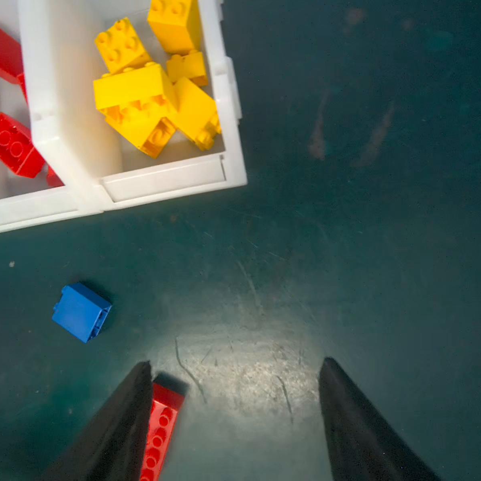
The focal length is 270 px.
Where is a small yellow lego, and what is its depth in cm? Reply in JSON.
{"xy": [121, 48], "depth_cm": 20.8}
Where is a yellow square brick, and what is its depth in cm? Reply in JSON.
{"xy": [183, 66], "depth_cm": 22.6}
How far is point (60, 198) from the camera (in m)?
0.213
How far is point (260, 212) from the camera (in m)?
0.232
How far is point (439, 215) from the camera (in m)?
0.212
